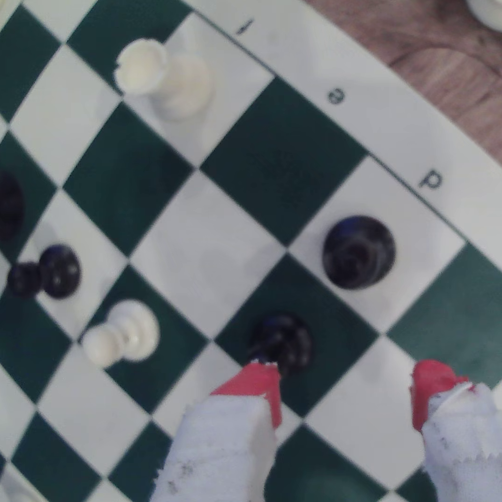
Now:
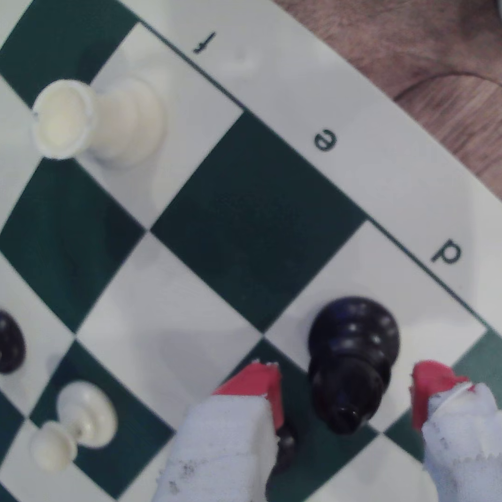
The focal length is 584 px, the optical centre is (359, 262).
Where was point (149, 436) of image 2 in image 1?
[185, 348]
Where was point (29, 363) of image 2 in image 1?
[83, 289]
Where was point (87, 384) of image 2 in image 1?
[136, 302]
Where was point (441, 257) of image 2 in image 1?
[426, 183]
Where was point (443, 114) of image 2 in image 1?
[425, 76]
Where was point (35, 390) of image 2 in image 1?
[86, 313]
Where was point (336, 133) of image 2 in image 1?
[344, 91]
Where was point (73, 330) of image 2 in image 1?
[127, 255]
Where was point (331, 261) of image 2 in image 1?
[341, 188]
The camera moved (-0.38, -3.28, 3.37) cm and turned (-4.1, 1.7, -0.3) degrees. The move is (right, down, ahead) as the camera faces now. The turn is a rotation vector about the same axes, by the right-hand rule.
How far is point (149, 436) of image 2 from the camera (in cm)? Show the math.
Match in image 1: (185, 348)
Lens distortion: too large to triangulate
Depth by eye ≈ 13.7 cm
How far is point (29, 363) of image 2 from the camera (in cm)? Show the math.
Match in image 1: (83, 289)
Lens distortion: too large to triangulate
Depth by eye ≈ 13.6 cm
